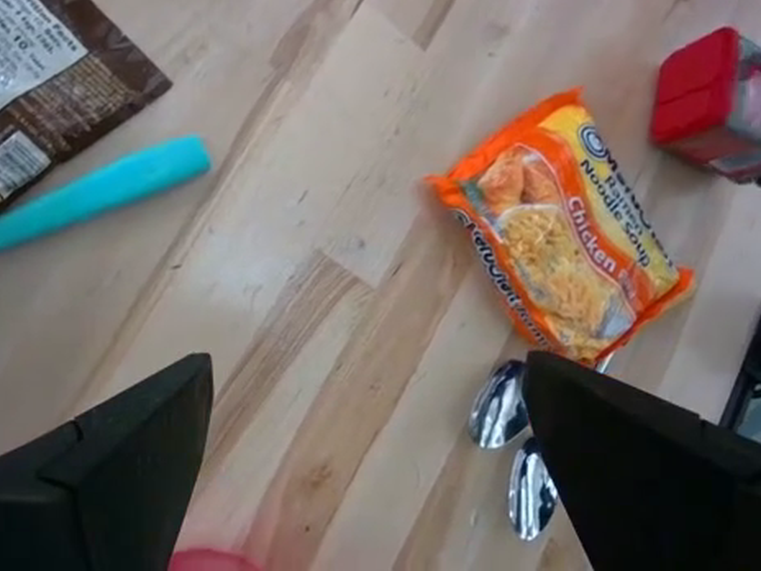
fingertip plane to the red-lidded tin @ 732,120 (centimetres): 22.7
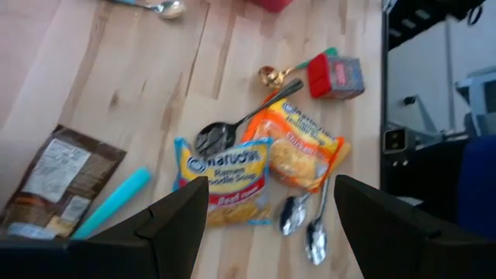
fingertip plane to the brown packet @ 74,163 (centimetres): 15.7
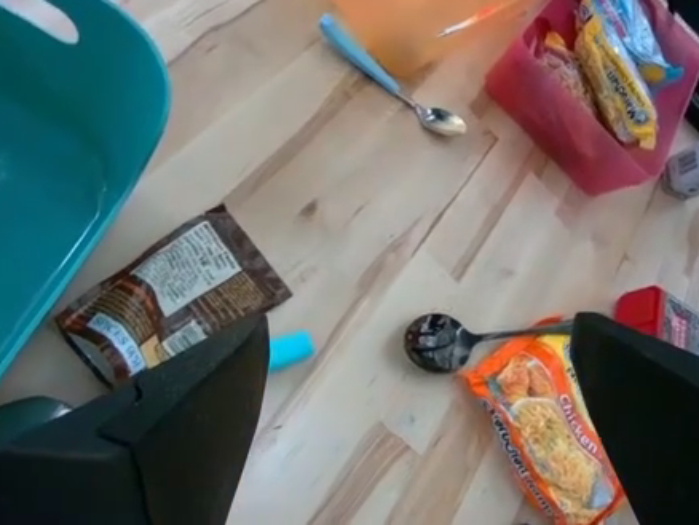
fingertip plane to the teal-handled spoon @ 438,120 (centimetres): 36.5
